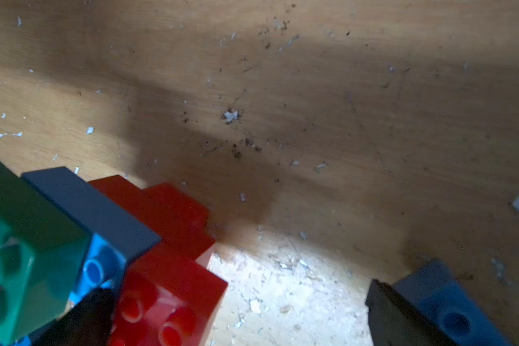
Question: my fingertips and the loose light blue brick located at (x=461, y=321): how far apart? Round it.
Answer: 7cm

